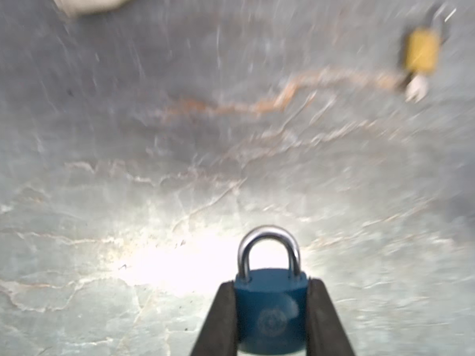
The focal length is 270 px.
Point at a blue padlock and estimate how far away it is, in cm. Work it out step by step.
Position in the image: (269, 290)
Opposite edges: (234, 290), (306, 290)
Span in the image = 306 - 234 = 72 px
Actual span ≈ 2.3 cm
Distance = focal length × actual span / span in the image = 270 × 2.3 / 72 = 8.6 cm
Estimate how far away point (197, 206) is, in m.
0.17
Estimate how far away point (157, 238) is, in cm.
16.5
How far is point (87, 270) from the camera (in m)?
0.16
